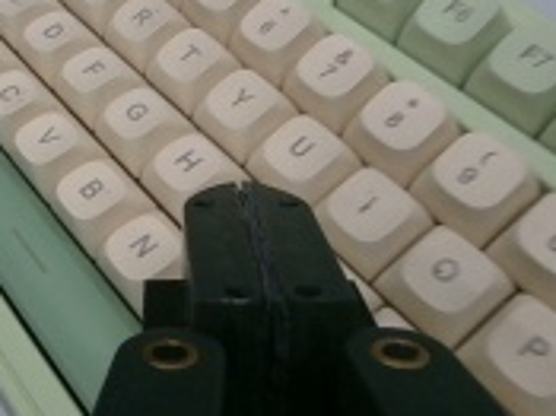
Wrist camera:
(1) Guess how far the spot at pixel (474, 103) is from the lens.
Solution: About 15 cm.
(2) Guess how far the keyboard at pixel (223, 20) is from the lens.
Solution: About 16 cm.
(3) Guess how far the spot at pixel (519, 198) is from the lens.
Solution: About 13 cm.
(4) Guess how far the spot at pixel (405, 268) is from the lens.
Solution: About 13 cm.
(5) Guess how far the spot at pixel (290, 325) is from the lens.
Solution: About 7 cm.
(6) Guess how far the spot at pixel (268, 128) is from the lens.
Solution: About 15 cm.
